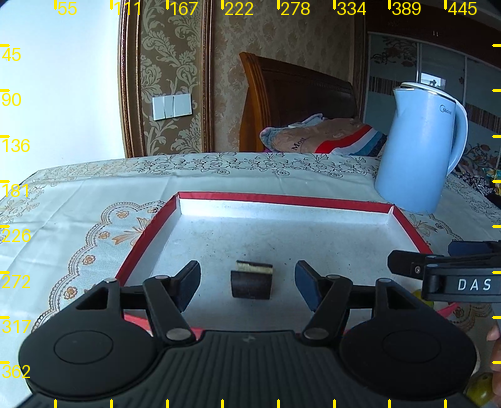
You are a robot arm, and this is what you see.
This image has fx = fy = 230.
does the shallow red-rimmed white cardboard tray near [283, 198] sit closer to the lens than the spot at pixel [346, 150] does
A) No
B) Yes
B)
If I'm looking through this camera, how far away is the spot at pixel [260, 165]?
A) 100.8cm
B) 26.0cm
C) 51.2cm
C)
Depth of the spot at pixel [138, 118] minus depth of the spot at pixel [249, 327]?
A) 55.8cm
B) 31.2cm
A)
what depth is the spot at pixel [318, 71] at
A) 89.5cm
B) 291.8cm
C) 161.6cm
C)
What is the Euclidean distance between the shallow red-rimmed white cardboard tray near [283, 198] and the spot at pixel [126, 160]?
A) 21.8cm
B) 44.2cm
B)
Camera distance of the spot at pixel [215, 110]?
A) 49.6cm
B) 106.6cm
B)
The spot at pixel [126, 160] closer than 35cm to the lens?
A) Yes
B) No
B)
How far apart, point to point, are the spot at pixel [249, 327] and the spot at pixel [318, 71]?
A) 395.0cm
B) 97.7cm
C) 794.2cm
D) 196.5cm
D)
